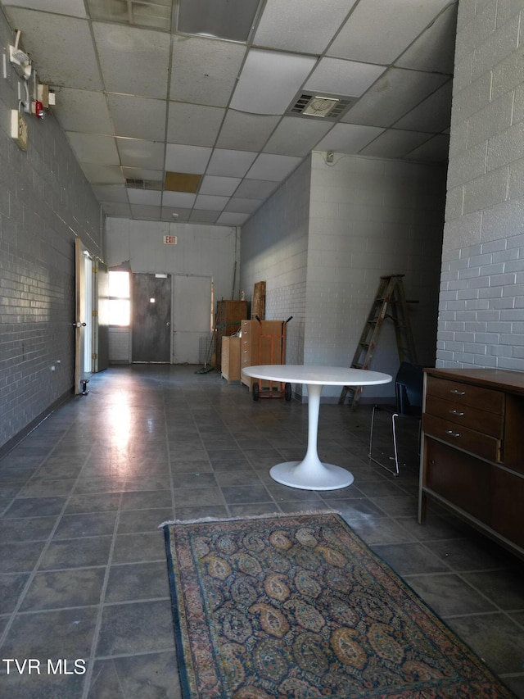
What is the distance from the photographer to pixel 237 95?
4.45m

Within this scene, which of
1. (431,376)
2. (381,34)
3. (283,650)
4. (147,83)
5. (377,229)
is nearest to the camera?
(283,650)

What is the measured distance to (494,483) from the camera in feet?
6.15

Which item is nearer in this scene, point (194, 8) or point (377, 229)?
point (194, 8)

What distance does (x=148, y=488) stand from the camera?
2859 mm

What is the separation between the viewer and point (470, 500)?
2033mm

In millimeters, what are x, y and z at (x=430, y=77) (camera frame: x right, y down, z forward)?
(1573, -2541, 4062)

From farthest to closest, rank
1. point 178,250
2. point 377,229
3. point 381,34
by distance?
1. point 178,250
2. point 377,229
3. point 381,34

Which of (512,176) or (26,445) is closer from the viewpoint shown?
(512,176)

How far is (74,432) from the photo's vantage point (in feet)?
13.8

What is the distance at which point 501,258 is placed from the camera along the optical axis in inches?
99.0

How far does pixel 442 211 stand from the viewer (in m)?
6.19

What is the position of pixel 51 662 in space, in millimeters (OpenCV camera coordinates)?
(-671, 999, 1389)

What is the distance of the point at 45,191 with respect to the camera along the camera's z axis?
4.55 metres

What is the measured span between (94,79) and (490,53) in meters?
3.50

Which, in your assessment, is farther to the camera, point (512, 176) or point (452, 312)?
point (452, 312)

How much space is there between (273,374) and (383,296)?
3.51 meters

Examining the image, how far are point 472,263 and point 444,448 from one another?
1.24 meters

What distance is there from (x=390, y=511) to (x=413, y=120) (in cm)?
433

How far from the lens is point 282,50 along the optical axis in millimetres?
3697

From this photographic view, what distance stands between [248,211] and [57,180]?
14.9 feet

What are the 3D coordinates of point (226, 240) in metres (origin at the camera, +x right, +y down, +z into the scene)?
(-0.87, -2.66, 10.60)

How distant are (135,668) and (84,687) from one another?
149mm
